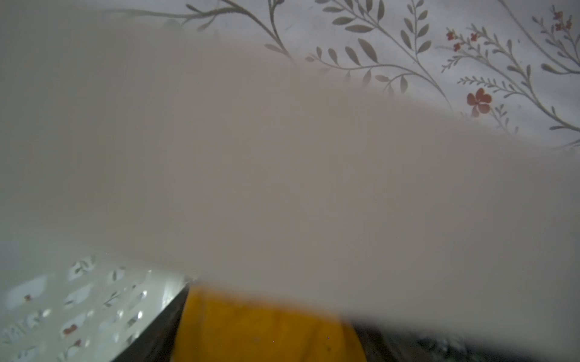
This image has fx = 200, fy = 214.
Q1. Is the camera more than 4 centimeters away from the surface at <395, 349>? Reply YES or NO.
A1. YES

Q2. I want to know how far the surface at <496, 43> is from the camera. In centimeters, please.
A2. Looks like 12.0 centimeters.

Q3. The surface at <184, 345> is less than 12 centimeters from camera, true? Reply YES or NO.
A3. YES

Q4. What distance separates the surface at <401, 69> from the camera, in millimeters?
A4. About 118 millimeters.

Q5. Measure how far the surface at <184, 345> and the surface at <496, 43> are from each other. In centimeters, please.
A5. Best guess: 21.3 centimeters.

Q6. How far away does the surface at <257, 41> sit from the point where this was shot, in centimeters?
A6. It's roughly 11.3 centimeters from the lens.

